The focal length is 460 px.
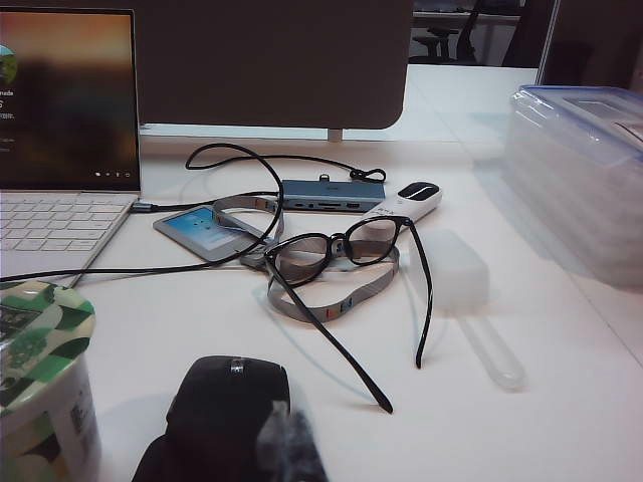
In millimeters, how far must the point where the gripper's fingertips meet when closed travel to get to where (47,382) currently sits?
118

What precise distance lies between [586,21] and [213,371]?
2.221 ft

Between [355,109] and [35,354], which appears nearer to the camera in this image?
[35,354]

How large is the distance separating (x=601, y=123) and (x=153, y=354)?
1.437 feet

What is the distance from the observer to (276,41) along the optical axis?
0.645m

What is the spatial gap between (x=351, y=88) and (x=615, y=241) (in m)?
0.424

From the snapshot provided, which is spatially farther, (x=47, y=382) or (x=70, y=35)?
(x=70, y=35)

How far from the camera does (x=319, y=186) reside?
530 millimetres

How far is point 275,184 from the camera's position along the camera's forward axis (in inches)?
22.54

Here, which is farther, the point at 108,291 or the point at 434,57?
the point at 434,57

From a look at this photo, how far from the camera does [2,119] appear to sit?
19.83 inches

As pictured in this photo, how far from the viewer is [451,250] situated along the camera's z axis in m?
0.385

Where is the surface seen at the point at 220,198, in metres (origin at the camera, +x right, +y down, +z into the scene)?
(-0.124, -0.048, 0.530)

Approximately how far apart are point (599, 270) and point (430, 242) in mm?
151

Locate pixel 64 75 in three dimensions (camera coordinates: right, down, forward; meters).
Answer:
(-0.286, -0.178, 0.499)

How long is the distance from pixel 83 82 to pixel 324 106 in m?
0.324

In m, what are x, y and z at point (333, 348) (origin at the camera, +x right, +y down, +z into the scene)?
(0.004, 0.076, 0.318)

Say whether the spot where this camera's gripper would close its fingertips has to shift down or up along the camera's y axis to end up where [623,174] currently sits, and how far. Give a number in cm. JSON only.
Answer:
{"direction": "up", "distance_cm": 8.9}

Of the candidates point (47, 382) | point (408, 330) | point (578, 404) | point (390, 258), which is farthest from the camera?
point (390, 258)

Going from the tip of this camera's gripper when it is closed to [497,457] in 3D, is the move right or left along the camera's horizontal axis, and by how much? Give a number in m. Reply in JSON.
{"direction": "right", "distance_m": 0.102}

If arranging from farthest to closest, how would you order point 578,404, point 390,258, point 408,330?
point 390,258, point 408,330, point 578,404

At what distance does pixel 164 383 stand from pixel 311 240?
163 mm

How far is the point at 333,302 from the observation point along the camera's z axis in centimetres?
36.0

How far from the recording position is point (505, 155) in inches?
23.67

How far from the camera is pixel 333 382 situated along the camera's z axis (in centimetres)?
29.3

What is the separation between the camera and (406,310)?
14.10 inches

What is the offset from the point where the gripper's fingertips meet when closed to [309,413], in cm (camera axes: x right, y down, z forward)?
(-0.1, 6.6, 17.5)
